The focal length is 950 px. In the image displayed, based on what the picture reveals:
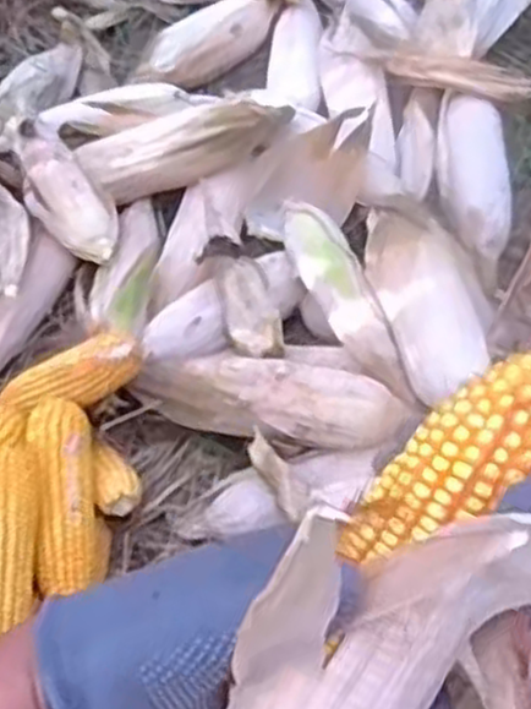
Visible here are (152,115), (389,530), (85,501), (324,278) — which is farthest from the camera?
(152,115)

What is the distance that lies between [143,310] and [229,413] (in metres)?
0.154

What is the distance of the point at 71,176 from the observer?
3.076 feet

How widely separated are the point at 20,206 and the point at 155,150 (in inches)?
5.95

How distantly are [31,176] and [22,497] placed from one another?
347 millimetres

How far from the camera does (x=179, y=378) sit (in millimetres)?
853

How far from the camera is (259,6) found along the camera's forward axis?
1.125 metres

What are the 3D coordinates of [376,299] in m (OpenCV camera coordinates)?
(0.104, -0.052, 0.887)

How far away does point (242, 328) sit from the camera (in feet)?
2.879

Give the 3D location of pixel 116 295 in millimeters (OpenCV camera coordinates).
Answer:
(-144, -57, 914)

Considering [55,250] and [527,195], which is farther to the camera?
[527,195]

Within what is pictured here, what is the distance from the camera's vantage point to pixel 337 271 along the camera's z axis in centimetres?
90.1

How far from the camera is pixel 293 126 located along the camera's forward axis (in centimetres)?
98.8

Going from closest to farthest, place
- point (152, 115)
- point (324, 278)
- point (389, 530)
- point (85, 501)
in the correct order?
point (389, 530), point (85, 501), point (324, 278), point (152, 115)

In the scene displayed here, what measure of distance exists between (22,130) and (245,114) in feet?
0.751

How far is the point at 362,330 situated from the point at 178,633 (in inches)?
22.39

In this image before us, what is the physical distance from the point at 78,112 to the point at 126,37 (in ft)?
0.601

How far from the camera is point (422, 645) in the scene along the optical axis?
0.314 meters

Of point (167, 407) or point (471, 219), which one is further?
point (471, 219)

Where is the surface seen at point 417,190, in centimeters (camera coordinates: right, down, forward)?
(16.8, -18.1, 103.1)

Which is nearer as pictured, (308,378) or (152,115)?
(308,378)

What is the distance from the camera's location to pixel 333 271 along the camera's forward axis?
0.902 meters

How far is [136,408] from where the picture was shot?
847 mm
